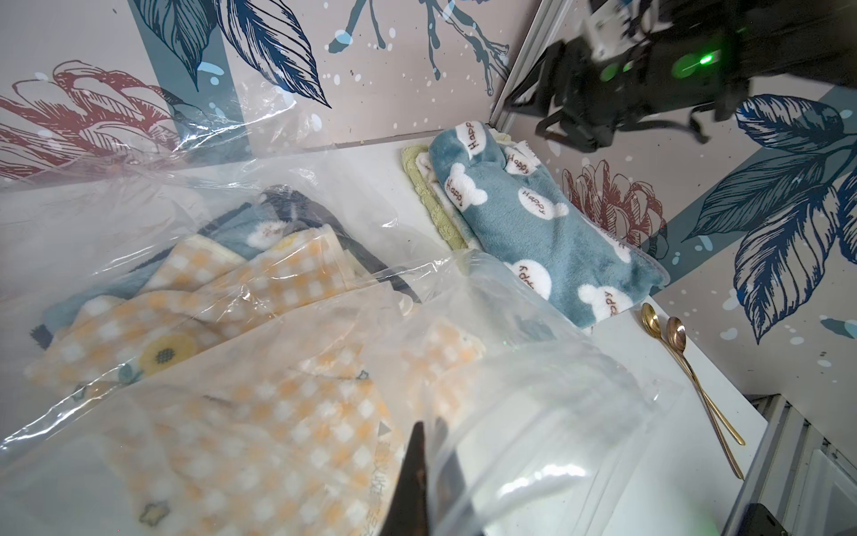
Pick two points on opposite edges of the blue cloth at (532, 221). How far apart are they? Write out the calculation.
Actual size: about 32.8 cm
Endpoints: (438, 135), (627, 308)
Apparent size = sqrt((627 - 438)^2 + (308 - 135)^2) = 256 px
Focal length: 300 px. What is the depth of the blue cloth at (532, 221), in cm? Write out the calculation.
Distance from the camera = focal length * actual size / apparent size = 300 * 32.8 / 256 = 38.4 cm
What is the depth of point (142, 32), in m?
0.338
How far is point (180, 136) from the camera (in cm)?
41.9
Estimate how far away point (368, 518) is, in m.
0.226
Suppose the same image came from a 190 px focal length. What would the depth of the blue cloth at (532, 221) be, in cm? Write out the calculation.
Distance from the camera = focal length * actual size / apparent size = 190 * 32.8 / 256 = 24.3 cm
